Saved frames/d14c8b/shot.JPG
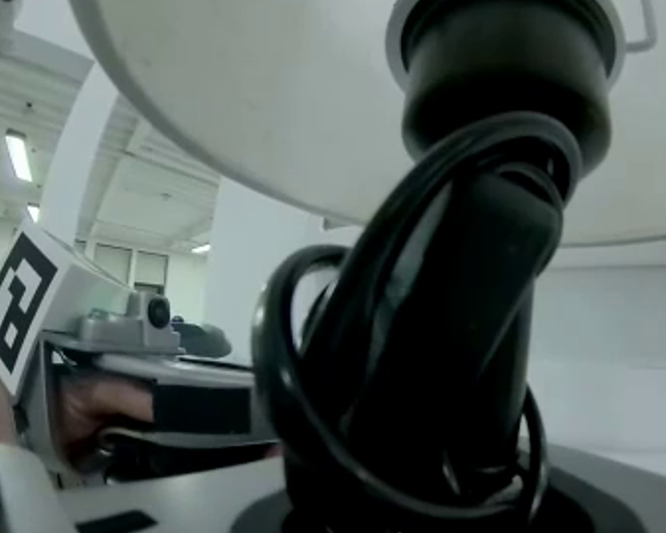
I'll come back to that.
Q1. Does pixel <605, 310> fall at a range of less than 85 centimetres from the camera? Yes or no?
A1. yes

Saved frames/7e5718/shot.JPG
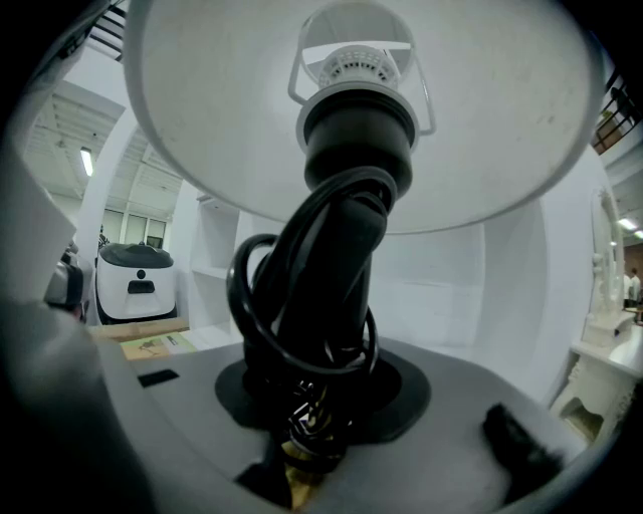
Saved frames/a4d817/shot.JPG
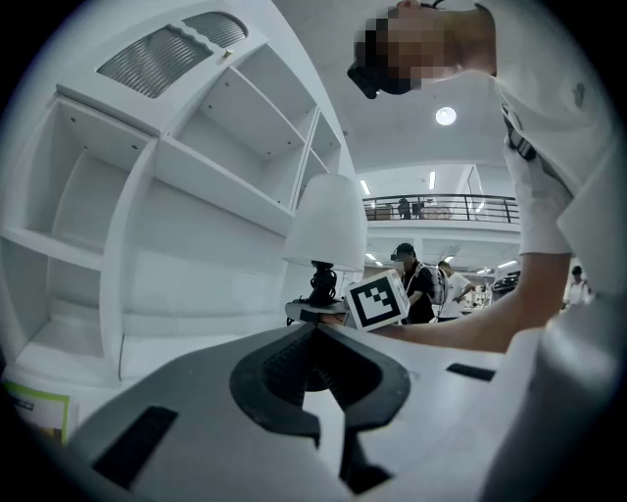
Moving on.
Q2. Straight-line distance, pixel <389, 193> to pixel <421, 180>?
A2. 114.9 centimetres

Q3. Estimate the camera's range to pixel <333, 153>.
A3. 87.1 centimetres

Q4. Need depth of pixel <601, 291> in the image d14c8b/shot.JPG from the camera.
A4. 48.5 centimetres

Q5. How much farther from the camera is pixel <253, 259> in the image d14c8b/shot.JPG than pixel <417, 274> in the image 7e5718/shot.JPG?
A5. 109.2 centimetres

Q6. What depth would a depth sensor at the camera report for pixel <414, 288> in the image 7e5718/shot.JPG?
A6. 45.4 centimetres

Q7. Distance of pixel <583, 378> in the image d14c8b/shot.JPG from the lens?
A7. 48.0 centimetres

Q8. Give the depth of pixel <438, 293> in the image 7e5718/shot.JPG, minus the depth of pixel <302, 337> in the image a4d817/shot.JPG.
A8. 33.4 centimetres

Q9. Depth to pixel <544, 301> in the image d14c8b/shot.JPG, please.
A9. 58.1 centimetres

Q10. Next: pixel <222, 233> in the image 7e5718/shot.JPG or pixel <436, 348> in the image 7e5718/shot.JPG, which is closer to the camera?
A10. pixel <436, 348> in the image 7e5718/shot.JPG

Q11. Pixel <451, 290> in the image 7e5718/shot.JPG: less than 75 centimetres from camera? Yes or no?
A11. yes

